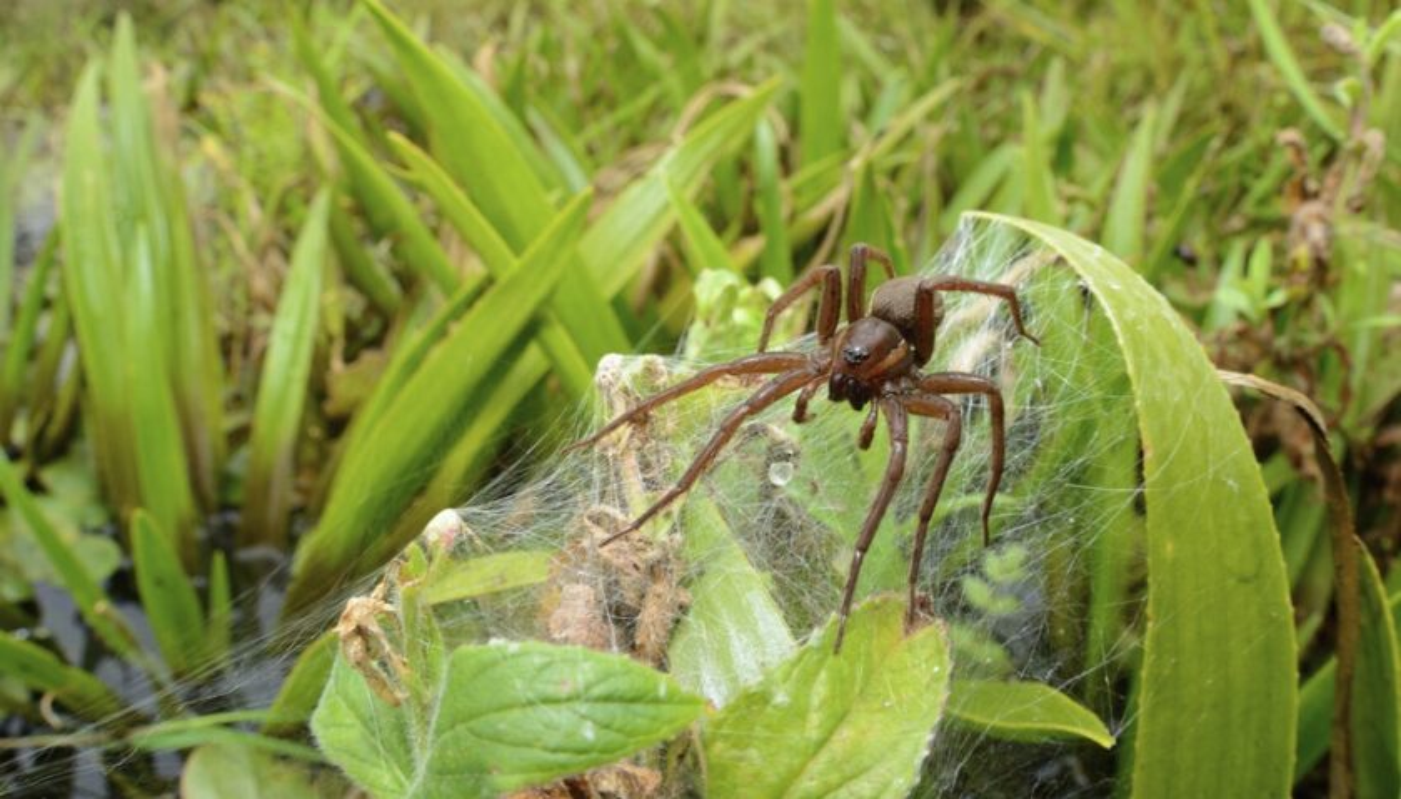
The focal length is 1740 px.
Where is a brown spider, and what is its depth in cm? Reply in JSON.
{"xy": [858, 384], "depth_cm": 23.7}
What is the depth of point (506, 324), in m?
0.267
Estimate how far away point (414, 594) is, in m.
0.187
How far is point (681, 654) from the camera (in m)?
0.197
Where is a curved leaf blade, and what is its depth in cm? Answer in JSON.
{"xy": [1024, 713], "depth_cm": 20.9}
